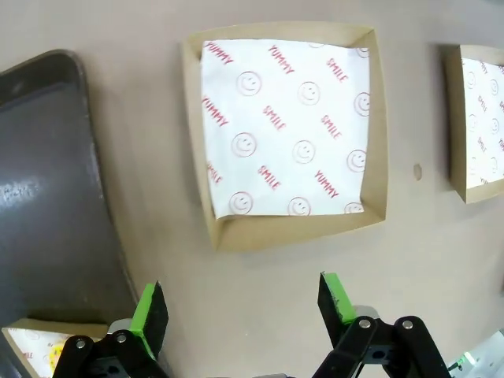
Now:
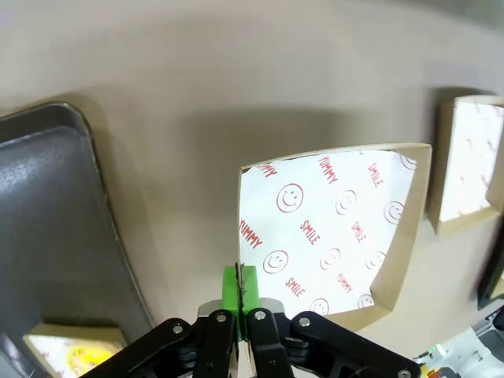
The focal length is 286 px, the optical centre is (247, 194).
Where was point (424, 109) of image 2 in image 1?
[429, 63]
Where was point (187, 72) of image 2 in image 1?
[182, 24]
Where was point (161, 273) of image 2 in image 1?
[153, 253]
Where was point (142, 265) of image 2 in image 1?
[133, 242]
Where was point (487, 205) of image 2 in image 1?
out of view
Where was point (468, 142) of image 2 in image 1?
[480, 102]
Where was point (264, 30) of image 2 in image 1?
out of view
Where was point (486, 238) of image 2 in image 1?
out of view
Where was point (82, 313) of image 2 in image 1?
[66, 304]
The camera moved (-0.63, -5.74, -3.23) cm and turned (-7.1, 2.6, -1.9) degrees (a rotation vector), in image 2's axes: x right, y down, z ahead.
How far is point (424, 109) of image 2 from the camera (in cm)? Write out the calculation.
In image 1: (429, 63)
Lens distortion: too large to triangulate
Depth by eye ≈ 22.8 cm
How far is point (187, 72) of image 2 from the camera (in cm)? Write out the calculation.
In image 1: (182, 24)
Lens distortion: too large to triangulate
Depth by eye ≈ 19.1 cm
